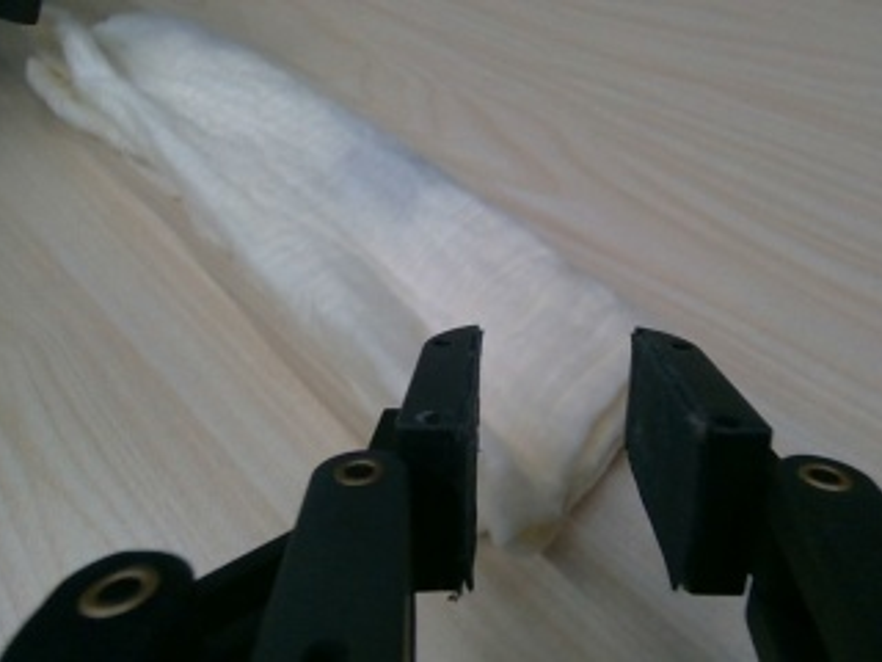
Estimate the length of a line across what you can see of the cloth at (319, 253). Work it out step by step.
Physical span ≈ 7.1 cm
Endpoints: (266, 317), (405, 150)
Apparent span = √((405 − 266)² + (317 − 150)²) = 217 px
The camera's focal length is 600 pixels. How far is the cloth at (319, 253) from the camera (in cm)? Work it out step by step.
Distance = focal length × physical span / apparent span = 600 × 7.1 / 217 = 19.6 cm
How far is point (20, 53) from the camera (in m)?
0.30
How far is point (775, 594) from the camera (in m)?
0.07
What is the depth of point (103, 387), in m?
0.17
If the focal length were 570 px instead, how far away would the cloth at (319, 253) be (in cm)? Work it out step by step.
Distance = focal length × physical span / apparent span = 570 × 7.1 / 217 = 18.6 cm
